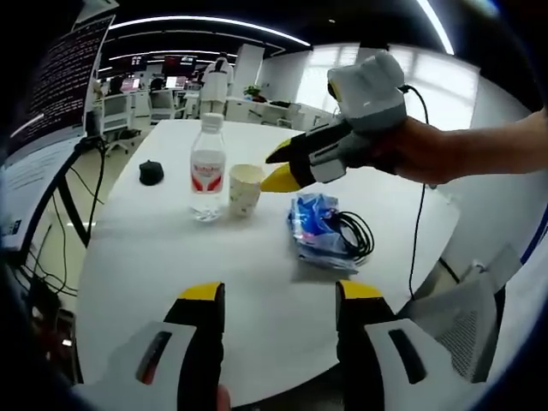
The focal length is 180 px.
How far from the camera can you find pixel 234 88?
16.338 feet

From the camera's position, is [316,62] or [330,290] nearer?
[330,290]

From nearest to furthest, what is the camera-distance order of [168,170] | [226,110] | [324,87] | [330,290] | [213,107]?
[330,290], [168,170], [213,107], [226,110], [324,87]

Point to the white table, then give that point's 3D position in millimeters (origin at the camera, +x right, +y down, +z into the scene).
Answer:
(171, 257), at (-157, 77, 221)

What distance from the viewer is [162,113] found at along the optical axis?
1.949 meters

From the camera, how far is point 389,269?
30.9cm

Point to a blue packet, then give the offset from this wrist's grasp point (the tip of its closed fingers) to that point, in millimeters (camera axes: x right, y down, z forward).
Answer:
(315,227), offset (65, -9, 193)

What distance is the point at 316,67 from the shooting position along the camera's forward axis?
3.668 metres

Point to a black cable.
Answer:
[360,235]

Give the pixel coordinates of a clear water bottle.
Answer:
(205, 167)

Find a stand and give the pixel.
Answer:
[74, 211]

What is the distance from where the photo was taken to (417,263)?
1.118 feet

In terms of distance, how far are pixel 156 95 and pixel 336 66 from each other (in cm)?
369.9

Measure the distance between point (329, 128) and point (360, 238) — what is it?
0.807ft

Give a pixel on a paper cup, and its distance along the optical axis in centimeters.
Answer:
(244, 188), 28.8 centimeters

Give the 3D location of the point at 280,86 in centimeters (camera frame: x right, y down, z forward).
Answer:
(0.6, -377.6, 493.5)

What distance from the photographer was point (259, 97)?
3.334m

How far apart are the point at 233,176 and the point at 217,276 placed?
0.156m

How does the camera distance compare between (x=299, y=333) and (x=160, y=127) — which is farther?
(x=160, y=127)

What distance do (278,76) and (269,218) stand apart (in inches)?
249.17

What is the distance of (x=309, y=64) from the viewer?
3859 mm

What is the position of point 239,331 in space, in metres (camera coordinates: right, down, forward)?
(-0.047, 0.148, 0.168)

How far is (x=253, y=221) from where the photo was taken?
334 millimetres
